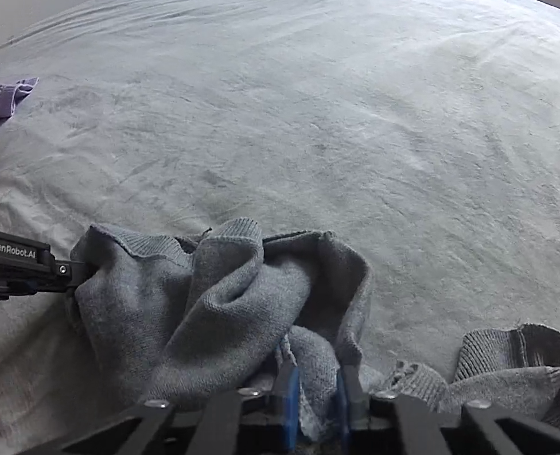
- the grey sweater at x=225, y=314 depth value (mm): 178
- viewer distance to the bed at x=374, y=119 (mm): 441
- the point at x=151, y=244 depth estimate (mm): 246
- range to the point at x=280, y=63 (mm): 551
- range to the point at x=122, y=212 (mm): 349
- the point at x=18, y=404 camera range (mm): 226
